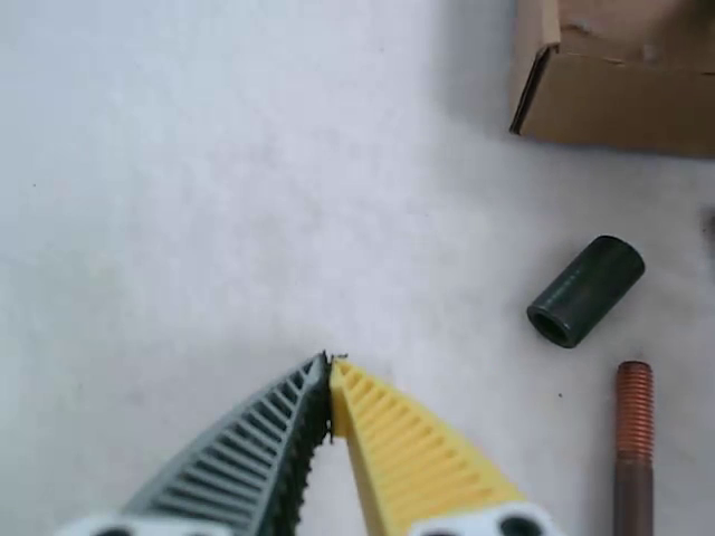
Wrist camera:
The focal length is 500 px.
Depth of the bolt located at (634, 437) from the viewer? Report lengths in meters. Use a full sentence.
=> From the viewpoint of this photo, the bolt located at (634, 437) is 0.142 meters away.
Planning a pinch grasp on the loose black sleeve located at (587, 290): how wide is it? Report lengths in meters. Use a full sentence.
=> For the loose black sleeve located at (587, 290), the width is 0.017 meters.
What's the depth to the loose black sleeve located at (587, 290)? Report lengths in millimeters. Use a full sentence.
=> The loose black sleeve located at (587, 290) appears at a camera distance of 149 millimeters.
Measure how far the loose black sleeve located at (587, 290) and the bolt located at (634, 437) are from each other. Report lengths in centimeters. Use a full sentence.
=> In the real scene, the loose black sleeve located at (587, 290) and the bolt located at (634, 437) are separated by 4.2 centimeters, point to point.
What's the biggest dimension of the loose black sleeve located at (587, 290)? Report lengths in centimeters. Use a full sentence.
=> In real life, the loose black sleeve located at (587, 290) is about 3.7 centimeters long.
